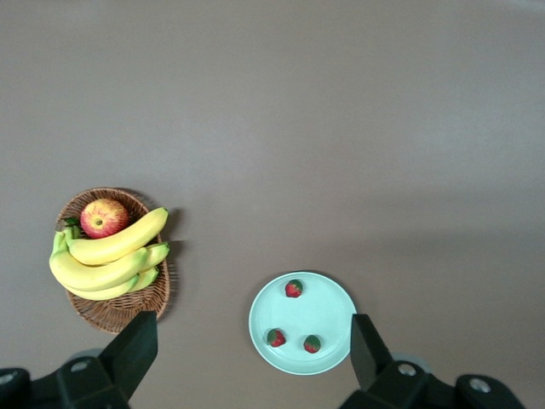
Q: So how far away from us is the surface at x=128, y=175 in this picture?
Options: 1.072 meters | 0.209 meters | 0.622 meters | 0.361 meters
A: 0.622 meters
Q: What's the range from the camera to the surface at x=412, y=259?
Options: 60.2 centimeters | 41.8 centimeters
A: 60.2 centimeters
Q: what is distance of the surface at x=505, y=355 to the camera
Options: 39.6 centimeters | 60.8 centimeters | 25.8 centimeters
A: 60.8 centimeters
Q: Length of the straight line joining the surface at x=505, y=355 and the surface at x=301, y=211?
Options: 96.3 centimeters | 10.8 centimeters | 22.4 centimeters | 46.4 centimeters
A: 46.4 centimeters
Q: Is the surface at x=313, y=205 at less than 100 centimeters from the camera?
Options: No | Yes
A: Yes
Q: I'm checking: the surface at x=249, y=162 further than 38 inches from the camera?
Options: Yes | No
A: No
